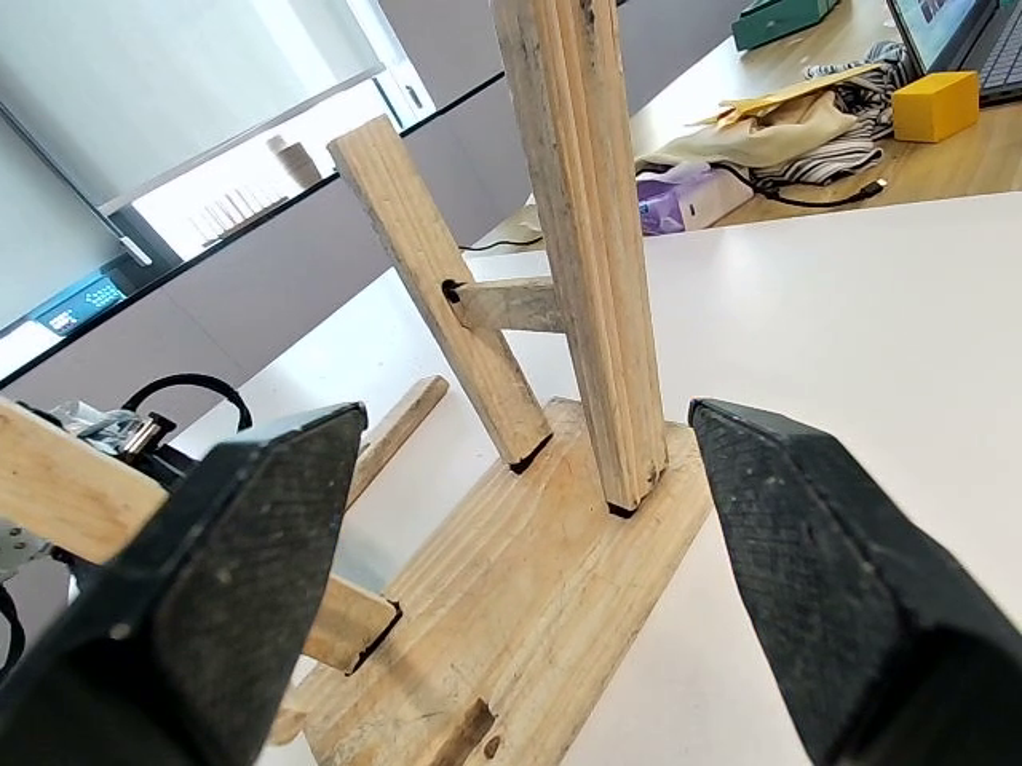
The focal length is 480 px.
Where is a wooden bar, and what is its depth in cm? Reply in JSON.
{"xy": [371, 155], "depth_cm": 22.4}
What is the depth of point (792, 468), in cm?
6.5
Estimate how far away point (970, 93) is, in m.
0.408
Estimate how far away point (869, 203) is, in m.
0.404
